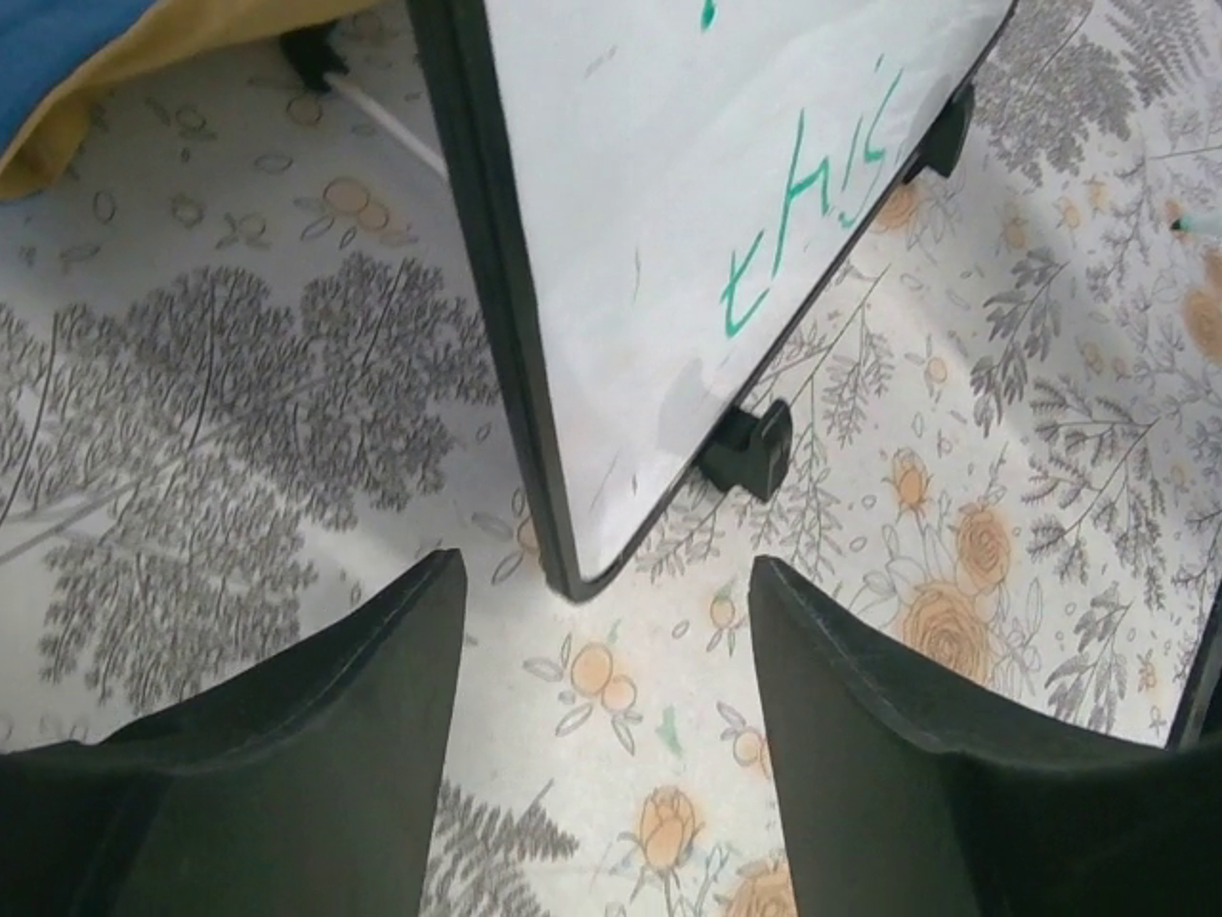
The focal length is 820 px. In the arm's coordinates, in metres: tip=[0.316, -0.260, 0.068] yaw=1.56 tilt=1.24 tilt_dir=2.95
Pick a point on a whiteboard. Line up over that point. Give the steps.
Whiteboard: pixel (716, 123)
Where the gripper would land: (566, 587)
Error right in the image ≈ -0.007 m (measured parallel to the ground, though from here the point appears right of the landing spot)
Error up in the image ≈ 0.061 m
Image right, in the arm's axes = (cos(yaw), sin(yaw)) = (cos(1.56), sin(1.56)) = (0.011, 1.000)
Image up, in the arm's axes = (-sin(yaw), cos(yaw)) = (-1.000, 0.011)
Move = error right * image right + error up * image up = -0.007 * (0.011, 1.000) + 0.061 * (-1.000, 0.011) = (-0.061, -0.006) m
New position = tip + move = (0.316, -0.260) + (-0.061, -0.006) = (0.255, -0.266) m
Distance to move = sqrt((-0.061)^2 + (-0.006)^2) = 0.061 m
Lined up already (within 0.02 m)? 0.061 >= 0.02, so no
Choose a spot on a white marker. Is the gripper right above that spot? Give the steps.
White marker: pixel (340, 81)
Where the gripper would land: (566, 587)
Error right in the image ≈ -0.054 m
Error up in the image ≈ 0.125 m
Image right, in the arm's axes = (cos(yaw), sin(yaw)) = (cos(1.56), sin(1.56)) = (0.011, 1.000)
Image up, in the arm's axes = (-sin(yaw), cos(yaw)) = (-1.000, 0.011)
Move = error right * image right + error up * image up = -0.054 * (0.011, 1.000) + 0.125 * (-1.000, 0.011) = (-0.126, -0.053) m
New position = tip + move = (0.316, -0.260) + (-0.126, -0.053) = (0.190, -0.313) m
Distance to move = sqrt((-0.126)^2 + (-0.053)^2) = 0.137 m
Lined up (within 0.02 m)? 0.137 >= 0.02, so no
